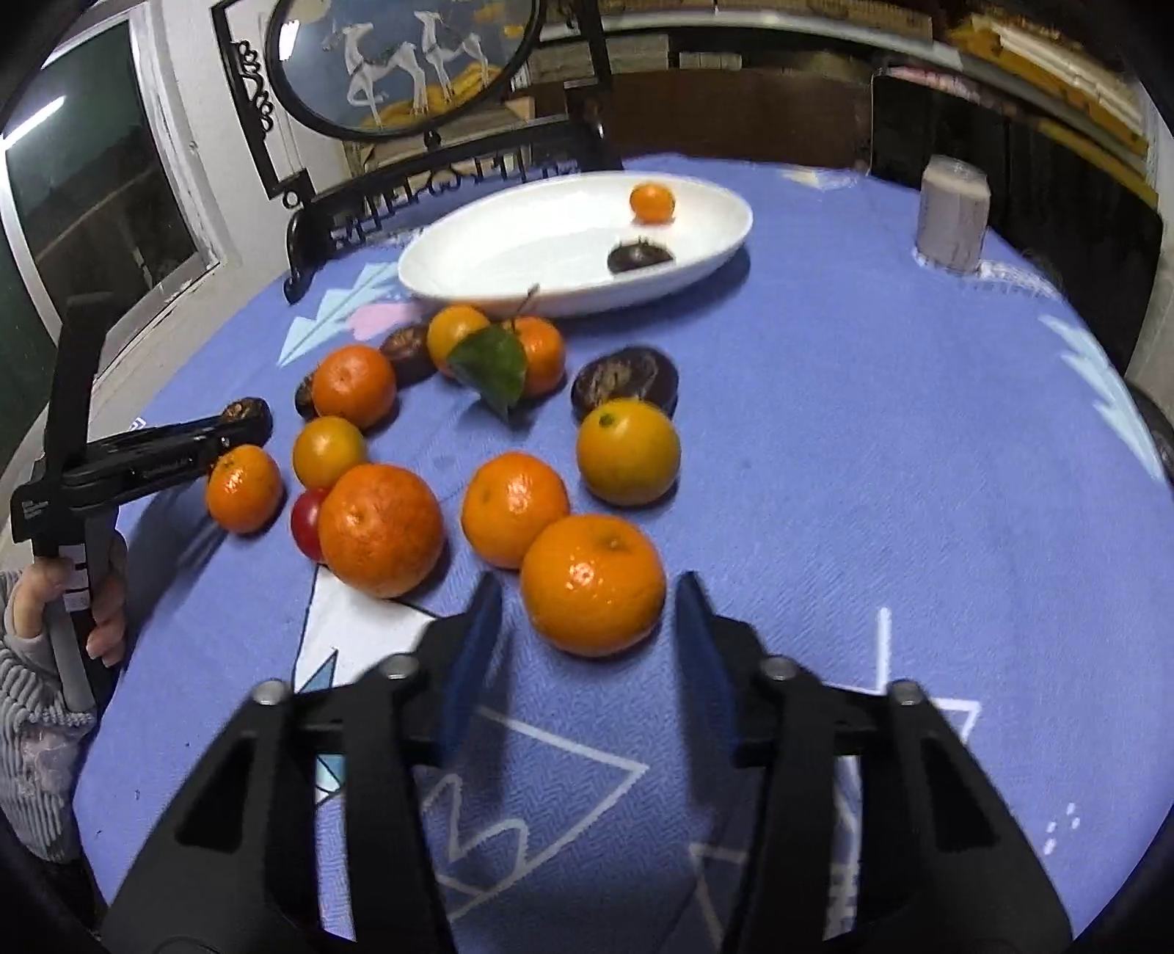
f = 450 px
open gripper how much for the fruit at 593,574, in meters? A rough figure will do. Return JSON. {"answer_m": 0.04}
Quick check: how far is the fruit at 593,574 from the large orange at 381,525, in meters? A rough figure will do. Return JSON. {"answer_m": 0.07}
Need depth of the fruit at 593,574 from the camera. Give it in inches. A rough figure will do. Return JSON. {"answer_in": 4}
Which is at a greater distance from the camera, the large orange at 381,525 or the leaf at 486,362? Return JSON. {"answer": "leaf"}
